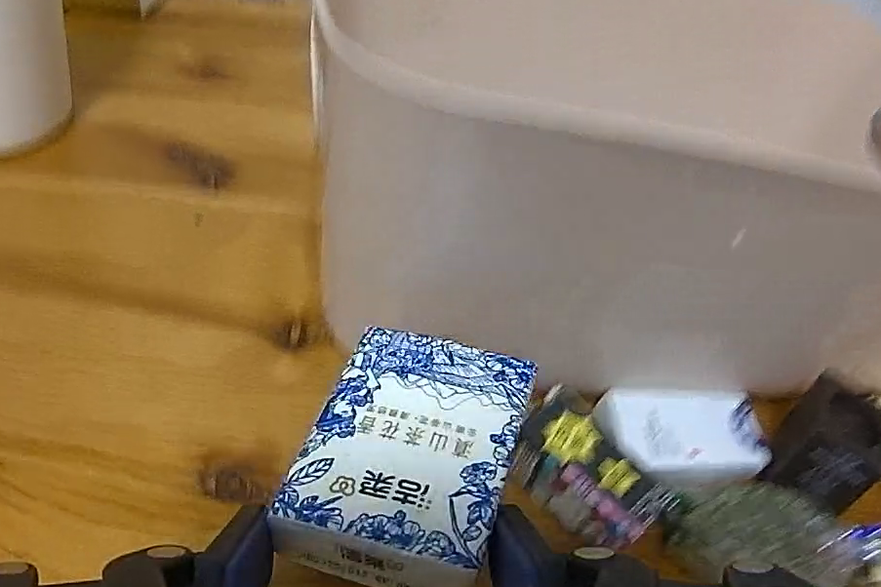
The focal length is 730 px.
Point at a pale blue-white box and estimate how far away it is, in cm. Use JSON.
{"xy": [389, 494], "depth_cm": 14.2}
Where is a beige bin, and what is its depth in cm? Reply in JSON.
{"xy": [606, 156], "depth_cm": 16.3}
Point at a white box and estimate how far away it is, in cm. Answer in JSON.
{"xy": [682, 438], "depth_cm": 23.0}
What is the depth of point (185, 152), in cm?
32.1
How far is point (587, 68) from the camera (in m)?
0.350
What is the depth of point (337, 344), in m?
0.242
